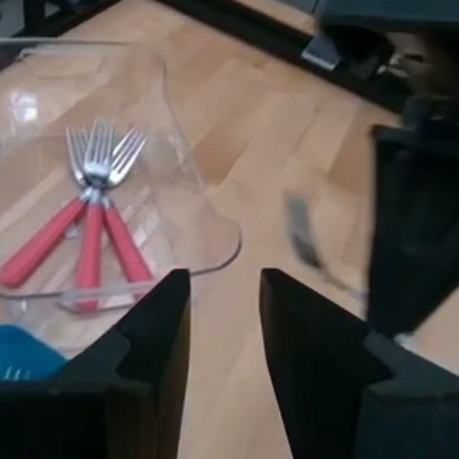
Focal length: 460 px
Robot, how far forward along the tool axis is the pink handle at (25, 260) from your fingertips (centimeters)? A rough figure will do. 24 cm
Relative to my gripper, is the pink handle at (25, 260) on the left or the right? Left
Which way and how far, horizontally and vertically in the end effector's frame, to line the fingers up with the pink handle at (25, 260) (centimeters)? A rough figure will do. 14 cm left; 11 cm down
